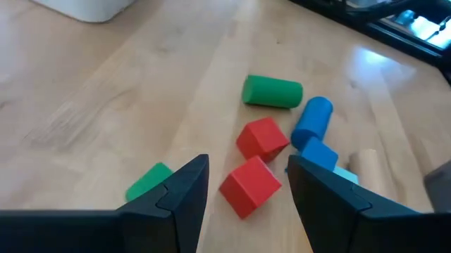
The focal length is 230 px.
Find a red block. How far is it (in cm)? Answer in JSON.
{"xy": [251, 183], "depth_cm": 16.0}
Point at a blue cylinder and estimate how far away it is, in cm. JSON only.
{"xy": [311, 127], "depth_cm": 21.6}
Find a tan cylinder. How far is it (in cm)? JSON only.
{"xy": [365, 166], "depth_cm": 21.6}
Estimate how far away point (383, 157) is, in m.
0.27
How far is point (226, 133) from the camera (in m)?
0.22
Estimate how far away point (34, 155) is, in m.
0.15
